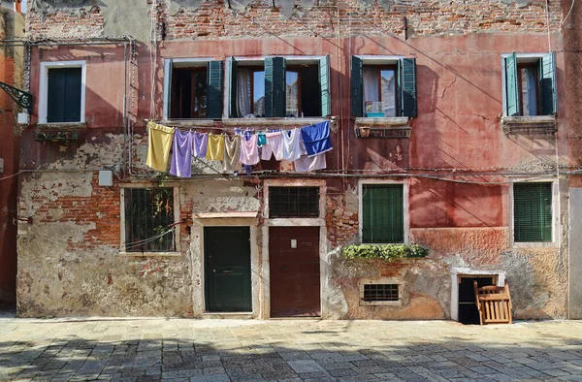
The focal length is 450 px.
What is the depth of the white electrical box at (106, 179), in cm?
903.1
